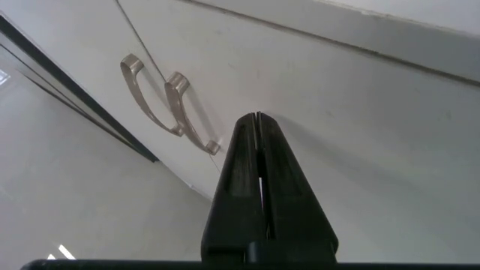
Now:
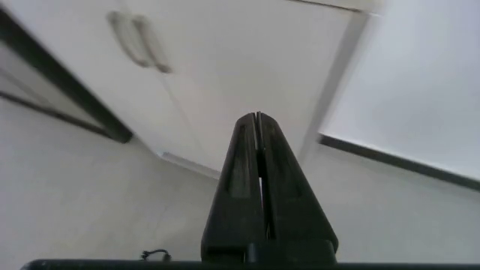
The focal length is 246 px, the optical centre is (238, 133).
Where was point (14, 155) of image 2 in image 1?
[45, 158]
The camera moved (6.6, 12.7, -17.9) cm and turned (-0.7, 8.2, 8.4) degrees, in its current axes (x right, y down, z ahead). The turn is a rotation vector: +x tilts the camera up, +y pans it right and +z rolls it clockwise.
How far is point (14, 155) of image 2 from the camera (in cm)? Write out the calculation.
In image 1: (45, 158)
Lens distortion: small
Corrected for the turn = (45, 158) rotated by (0.7, -8.2, -8.4) degrees = (-12, 193)
Shift in y = 193 - 155 = 38 px
Pixels from centre = 193 - 133 = 60 px
Depth = (focal length × move down - pixels from centre × move ahead) / shift = (246 × 12.7 - 60 × (-17.9)) / 38 = (3124.2 - (-1074)) / 38 = 4198.2 / 38 = 110.5 cm
